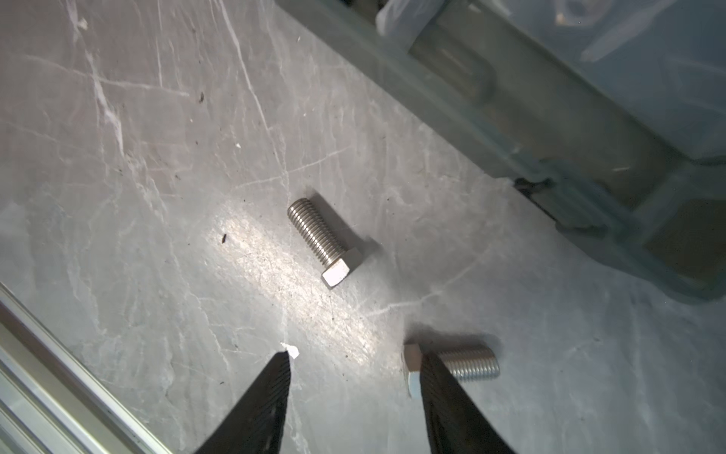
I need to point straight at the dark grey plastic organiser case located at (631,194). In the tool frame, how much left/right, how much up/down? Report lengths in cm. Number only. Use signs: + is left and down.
[-14, -4]
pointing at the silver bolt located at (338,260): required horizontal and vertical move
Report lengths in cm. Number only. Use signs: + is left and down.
[+1, -1]
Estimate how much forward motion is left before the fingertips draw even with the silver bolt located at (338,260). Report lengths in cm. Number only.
5
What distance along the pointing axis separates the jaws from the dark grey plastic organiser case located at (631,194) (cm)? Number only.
6
